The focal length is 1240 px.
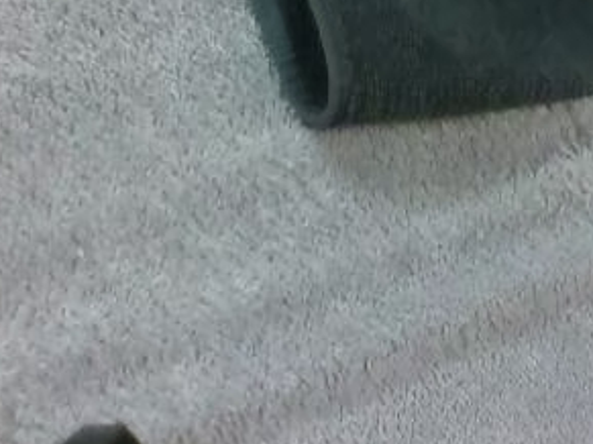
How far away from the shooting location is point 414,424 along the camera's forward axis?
0.37 meters

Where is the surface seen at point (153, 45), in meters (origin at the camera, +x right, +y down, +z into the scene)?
(-0.041, -0.051, 0.367)

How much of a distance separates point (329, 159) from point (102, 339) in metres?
0.09

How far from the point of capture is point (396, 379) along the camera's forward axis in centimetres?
36.7

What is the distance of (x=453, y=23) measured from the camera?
16.03 inches

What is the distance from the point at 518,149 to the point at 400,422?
10.4 centimetres

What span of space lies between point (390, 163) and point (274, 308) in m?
0.06

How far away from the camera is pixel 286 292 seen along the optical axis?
1.183ft

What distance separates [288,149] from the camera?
37.4cm

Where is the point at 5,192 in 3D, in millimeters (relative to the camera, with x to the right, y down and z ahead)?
(-75, -8, 337)

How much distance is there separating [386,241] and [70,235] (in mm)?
94

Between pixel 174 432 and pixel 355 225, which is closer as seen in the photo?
pixel 174 432

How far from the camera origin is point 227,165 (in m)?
0.36

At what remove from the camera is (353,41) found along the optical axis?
0.39 meters

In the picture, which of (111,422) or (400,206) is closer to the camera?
(111,422)

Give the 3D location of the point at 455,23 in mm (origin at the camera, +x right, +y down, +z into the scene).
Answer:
(52, -66, 407)

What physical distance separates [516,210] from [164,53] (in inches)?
4.88

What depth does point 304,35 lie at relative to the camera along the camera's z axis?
386mm

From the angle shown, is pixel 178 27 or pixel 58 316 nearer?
pixel 58 316

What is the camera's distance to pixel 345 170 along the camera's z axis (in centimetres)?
38.0

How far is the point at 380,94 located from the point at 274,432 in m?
0.11
